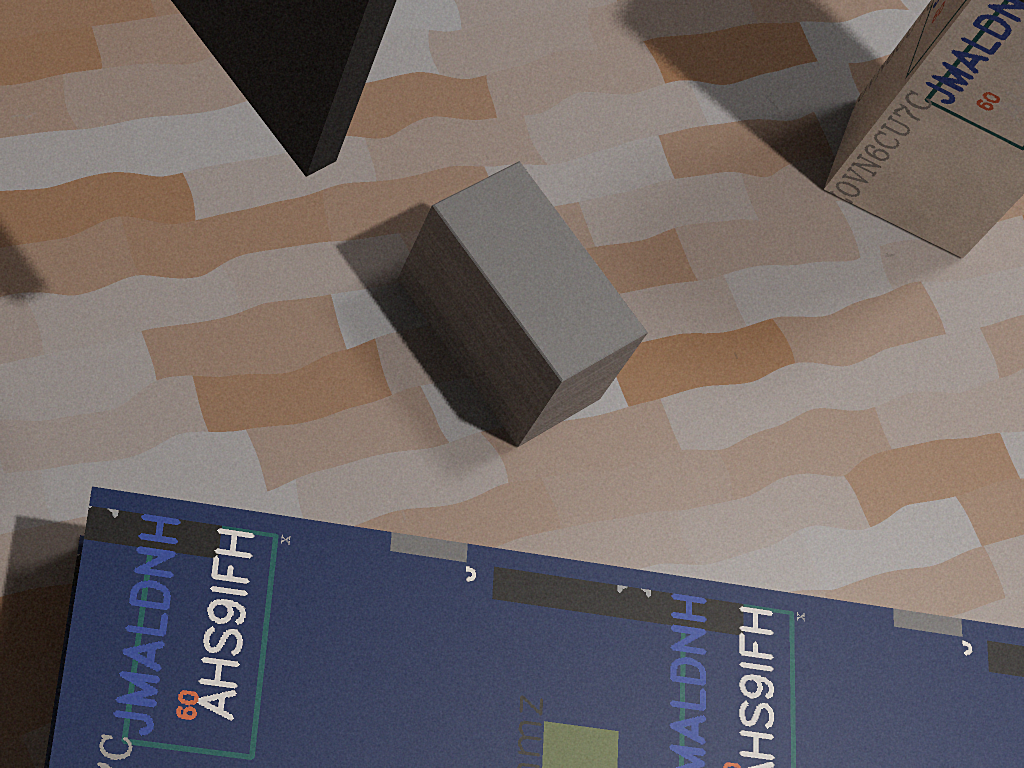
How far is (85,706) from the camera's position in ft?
1.505

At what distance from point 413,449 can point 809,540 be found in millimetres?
110

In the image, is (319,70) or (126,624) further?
(126,624)

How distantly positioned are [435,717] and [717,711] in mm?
69

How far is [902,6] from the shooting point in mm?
655

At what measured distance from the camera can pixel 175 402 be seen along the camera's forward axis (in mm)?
530

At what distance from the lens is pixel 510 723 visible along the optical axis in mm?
484

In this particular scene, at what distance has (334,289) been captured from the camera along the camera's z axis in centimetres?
55.7

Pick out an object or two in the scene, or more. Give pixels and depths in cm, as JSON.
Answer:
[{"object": "block", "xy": [519, 302], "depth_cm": 52.2}]

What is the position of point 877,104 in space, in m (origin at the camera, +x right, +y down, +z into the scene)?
(0.103, -0.079, 0.594)

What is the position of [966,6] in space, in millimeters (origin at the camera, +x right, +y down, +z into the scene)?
(116, -96, 535)

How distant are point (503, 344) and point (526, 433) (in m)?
0.026

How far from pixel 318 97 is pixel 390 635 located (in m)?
0.133

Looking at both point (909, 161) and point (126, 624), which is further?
point (909, 161)

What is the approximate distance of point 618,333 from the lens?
1.726ft

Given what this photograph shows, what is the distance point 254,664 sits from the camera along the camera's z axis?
0.473m

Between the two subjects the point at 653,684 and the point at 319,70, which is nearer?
the point at 319,70

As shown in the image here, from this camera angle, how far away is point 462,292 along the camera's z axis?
1.760ft
